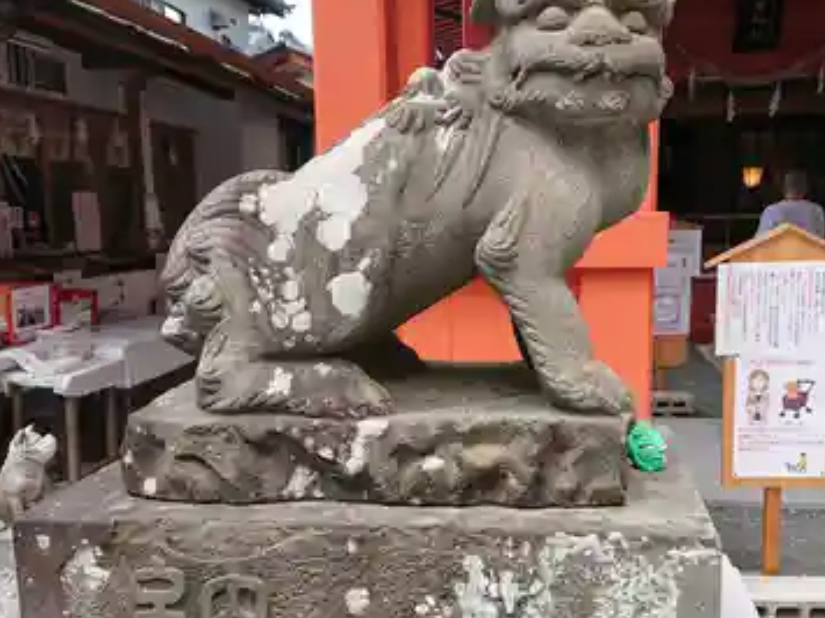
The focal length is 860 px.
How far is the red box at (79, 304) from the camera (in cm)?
464.8
